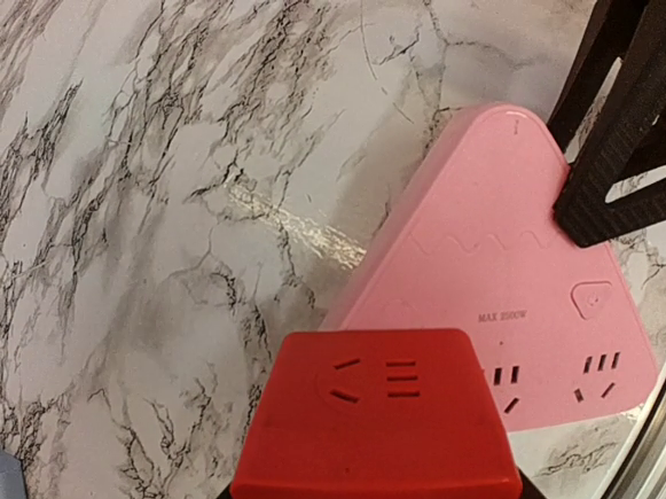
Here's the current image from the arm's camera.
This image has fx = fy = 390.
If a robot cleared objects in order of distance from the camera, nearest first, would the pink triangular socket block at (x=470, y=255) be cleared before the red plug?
No
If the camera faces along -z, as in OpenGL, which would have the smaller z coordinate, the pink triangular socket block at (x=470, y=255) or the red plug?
The pink triangular socket block
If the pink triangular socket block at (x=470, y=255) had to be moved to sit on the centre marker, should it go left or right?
Left
